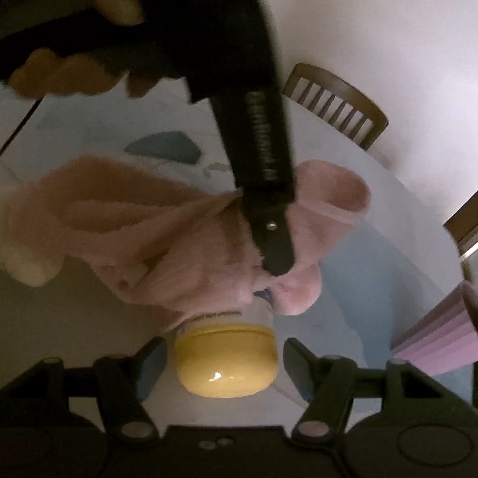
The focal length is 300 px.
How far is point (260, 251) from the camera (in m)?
0.149
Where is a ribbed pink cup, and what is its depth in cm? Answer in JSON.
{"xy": [454, 336], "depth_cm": 19.8}
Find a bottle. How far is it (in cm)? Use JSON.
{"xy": [224, 352], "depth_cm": 12.0}
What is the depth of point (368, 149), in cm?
108.4
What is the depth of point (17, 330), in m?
0.159
